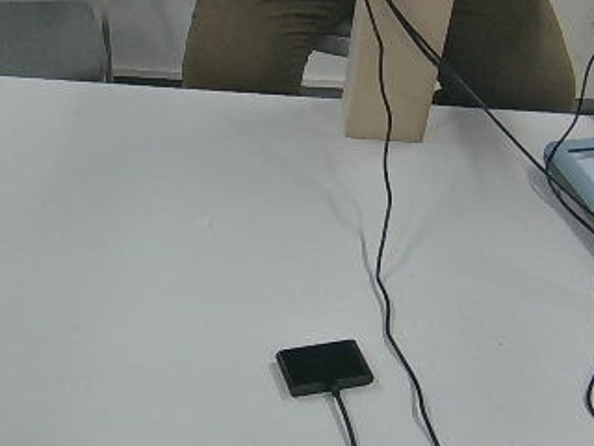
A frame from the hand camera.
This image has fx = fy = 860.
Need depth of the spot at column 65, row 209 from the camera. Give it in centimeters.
89.3
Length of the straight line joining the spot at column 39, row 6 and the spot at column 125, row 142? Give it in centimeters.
116.6
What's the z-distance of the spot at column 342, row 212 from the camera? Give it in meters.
0.938
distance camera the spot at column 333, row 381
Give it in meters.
0.731
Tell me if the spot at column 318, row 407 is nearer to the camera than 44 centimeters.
No.
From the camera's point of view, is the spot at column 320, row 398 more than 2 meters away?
No.
